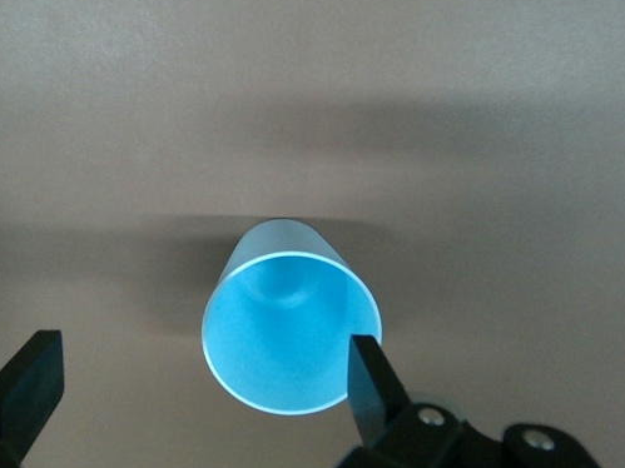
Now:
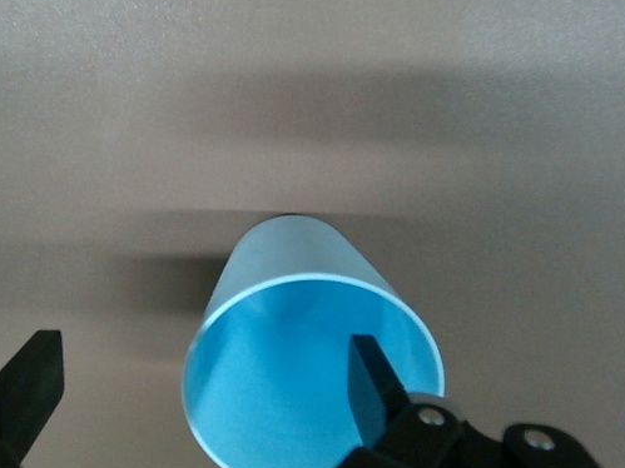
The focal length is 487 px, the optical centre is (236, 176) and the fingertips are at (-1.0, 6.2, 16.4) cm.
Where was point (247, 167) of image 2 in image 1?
[247, 181]
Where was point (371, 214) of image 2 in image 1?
[346, 219]
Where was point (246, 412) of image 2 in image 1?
[246, 360]
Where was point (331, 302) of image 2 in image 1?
[312, 287]
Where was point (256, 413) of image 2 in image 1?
[253, 361]
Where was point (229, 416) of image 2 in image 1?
[234, 360]
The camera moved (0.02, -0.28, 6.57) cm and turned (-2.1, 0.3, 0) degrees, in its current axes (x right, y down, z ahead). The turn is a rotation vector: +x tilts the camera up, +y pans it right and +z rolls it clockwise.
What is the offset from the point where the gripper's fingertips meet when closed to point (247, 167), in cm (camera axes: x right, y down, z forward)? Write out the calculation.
In image 1: (247, 181)
Lens distortion: small
Without the rotation = (247, 181) rotated by (2.1, -0.3, 0) degrees = (244, 163)
Disparity in y = 163 - 167 = -4 px, too small to triangulate
Estimated depth ≈ 21.3 cm
Right of the camera = (x - centre x) * depth / focal length = (247 - 236) * 21.3 / 487 = 0.5 cm
Down from the camera = (y - centre y) * depth / focal length = (167 - 176) * 21.3 / 487 = -0.4 cm
Offset = (right, down, depth) - fingertips = (0.5, -0.4, 21.3) - (-1.0, 6.2, 16.4) = (1.5, -6.6, 4.9) cm
Between the fingers? no
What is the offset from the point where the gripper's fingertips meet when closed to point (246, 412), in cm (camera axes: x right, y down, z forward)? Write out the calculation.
In image 1: (246, 360)
Lens distortion: small
Without the rotation = (246, 360) rotated by (2.1, -0.3, 0) degrees = (243, 340)
Disparity in y = 340 - 412 = -72 px
Pixels from centre = 340 - 176 = 164 px
Depth = (focal length * move down - pixels from centre * move ahead) / disparity = (487 * (-0.28) - 164 * 6.57) / (-72) = (-136.36 - 1077.48) / (-72) = -1213.84 / (-72) = 16.9 cm
Right of the camera = (x - centre x) * depth / focal length = (246 - 236) * 16.9 / 487 = 0.3 cm
Down from the camera = (y - centre y) * depth / focal length = (412 - 176) * 16.9 / 487 = 8.2 cm
Offset = (right, down, depth) - fingertips = (0.3, 8.2, 16.9) - (-1.0, 6.2, 16.4) = (1.3, 2.0, 0.5) cm
Between the fingers? no
